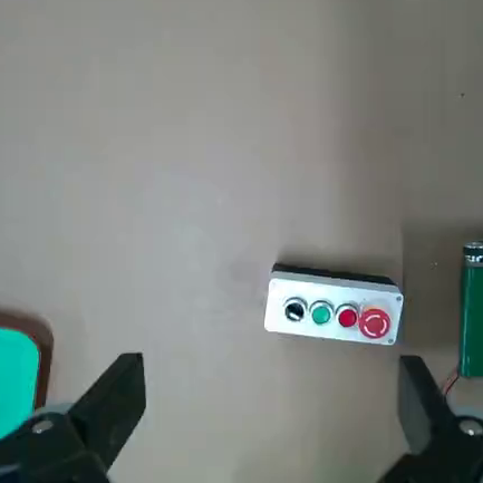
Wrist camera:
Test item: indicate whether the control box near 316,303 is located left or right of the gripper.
right
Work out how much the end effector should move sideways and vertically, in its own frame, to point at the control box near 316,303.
Right 2.5 cm and down 10.0 cm
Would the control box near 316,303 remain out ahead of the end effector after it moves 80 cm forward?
Nope
